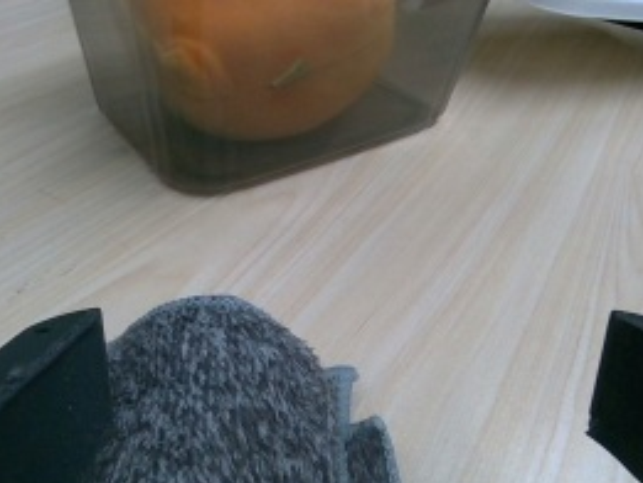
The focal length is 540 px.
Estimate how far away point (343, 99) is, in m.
0.279
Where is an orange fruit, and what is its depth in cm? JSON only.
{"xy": [269, 65], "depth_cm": 23.8}
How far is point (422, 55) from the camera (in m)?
0.292
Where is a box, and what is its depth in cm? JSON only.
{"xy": [250, 89], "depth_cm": 24.1}
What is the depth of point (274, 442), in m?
0.141
